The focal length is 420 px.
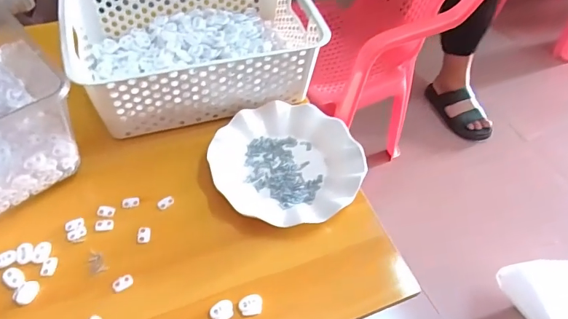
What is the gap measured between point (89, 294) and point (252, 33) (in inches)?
16.18

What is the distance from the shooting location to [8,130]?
1.594ft

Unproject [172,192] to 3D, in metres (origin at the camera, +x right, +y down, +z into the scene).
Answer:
(-0.133, 0.040, 0.504)

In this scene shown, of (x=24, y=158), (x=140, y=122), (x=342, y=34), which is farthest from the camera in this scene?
(x=342, y=34)

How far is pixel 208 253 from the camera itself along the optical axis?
0.456m

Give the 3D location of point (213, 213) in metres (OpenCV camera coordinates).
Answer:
(-0.081, 0.063, 0.486)

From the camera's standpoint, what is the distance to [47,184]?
474 millimetres

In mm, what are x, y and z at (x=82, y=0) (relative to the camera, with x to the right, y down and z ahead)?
(-271, -214, 573)

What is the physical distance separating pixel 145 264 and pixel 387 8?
848 millimetres

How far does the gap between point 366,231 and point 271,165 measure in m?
0.142

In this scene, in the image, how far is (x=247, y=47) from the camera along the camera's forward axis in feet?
1.984

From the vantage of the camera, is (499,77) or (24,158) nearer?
(24,158)

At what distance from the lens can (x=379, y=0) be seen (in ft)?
3.398

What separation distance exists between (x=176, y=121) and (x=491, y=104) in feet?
5.298

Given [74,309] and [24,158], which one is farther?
[24,158]

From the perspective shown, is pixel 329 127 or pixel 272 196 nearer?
pixel 272 196

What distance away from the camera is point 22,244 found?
0.447 m

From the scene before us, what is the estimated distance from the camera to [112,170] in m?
0.522

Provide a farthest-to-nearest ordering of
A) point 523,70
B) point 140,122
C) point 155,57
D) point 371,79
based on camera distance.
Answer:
point 523,70 > point 371,79 > point 155,57 > point 140,122

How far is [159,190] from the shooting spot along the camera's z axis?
0.506 m

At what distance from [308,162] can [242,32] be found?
0.759 ft

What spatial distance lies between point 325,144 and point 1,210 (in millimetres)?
377

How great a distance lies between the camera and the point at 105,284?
43.3 centimetres
